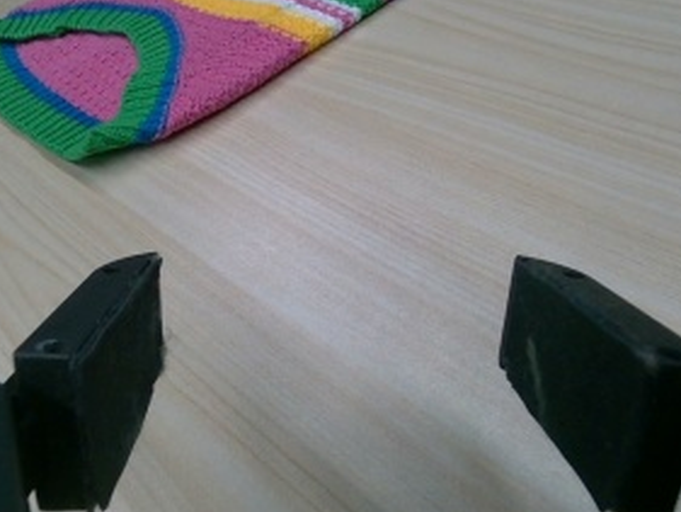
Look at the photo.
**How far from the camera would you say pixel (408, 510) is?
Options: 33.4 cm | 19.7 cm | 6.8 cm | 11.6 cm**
11.6 cm

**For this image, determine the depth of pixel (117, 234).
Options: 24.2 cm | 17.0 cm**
17.0 cm

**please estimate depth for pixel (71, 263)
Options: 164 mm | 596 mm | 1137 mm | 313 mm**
164 mm

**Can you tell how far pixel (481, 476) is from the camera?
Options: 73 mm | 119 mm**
119 mm

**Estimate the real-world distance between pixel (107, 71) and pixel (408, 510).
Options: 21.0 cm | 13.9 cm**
21.0 cm

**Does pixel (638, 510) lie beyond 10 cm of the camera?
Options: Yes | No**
No

